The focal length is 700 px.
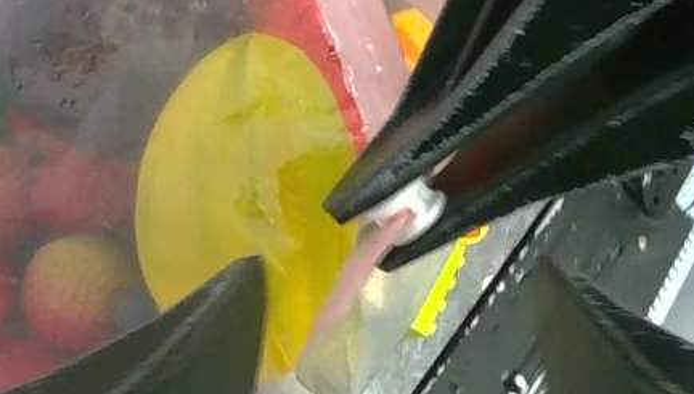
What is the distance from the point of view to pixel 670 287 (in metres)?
0.53

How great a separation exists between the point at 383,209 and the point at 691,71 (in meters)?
0.07

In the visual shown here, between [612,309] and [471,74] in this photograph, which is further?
[471,74]

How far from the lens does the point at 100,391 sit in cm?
8.1

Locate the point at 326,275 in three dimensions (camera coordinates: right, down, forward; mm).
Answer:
(-4, 18, 164)

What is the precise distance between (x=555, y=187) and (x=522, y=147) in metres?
0.01

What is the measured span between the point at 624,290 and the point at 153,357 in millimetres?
484

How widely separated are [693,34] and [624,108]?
0.055 feet

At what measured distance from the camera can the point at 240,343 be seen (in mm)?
121

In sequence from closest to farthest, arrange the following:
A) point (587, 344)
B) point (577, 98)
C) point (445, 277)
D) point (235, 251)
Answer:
point (587, 344) → point (577, 98) → point (235, 251) → point (445, 277)

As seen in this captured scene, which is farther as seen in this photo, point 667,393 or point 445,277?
point 445,277

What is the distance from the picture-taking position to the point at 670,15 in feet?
0.38

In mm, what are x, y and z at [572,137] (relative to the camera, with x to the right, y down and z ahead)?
(42, -11, 126)

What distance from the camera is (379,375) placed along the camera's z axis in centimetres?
42.6

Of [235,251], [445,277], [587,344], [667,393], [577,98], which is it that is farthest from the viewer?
[445,277]

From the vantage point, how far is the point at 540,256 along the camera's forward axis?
49.5cm

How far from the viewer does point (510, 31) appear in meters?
0.12

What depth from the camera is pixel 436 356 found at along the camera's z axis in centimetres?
44.4

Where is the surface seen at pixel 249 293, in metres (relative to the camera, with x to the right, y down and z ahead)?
(-0.017, 0.018, 0.130)

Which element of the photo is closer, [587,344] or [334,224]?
[587,344]

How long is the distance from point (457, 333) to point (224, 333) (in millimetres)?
362

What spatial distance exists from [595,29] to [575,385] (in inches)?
2.30

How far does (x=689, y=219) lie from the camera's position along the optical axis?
562mm
